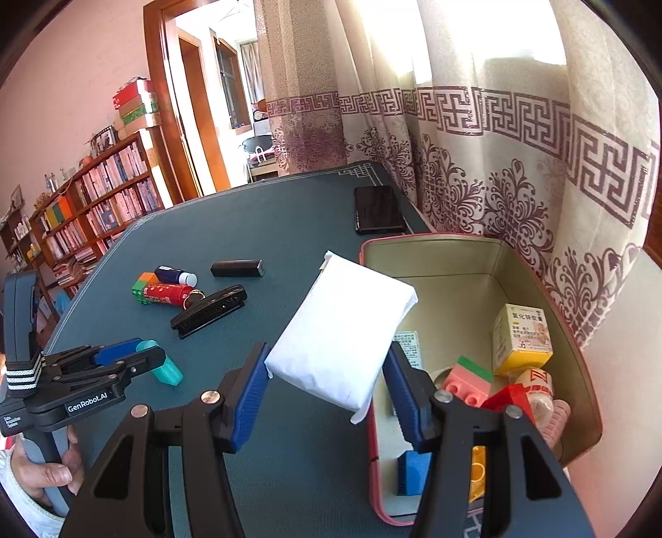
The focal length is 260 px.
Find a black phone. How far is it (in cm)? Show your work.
Position in the image: (377, 208)
Opposite edges: (355, 210), (400, 208)
Size in the image = sqrt((400 - 355)^2 + (210 - 208)^2) = 45 px
Real size: about 7.6 cm
Distance from the camera = focal length * real size / size in the image = 260 * 7.6 / 45 = 43.9 cm
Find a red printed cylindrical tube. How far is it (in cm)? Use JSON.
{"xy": [171, 294], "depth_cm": 29.4}
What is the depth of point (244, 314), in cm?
28.7
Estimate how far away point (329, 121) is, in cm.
56.8
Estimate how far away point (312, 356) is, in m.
0.106
